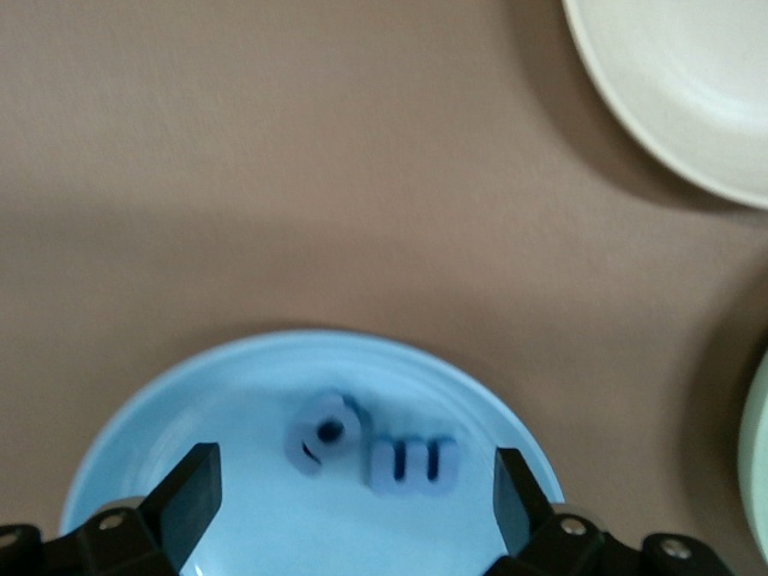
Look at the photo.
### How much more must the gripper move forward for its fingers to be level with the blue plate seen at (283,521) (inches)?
1.2 inches.

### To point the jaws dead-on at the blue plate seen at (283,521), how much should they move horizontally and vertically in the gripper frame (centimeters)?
3.4 centimeters to the left / 3.8 centimeters down.

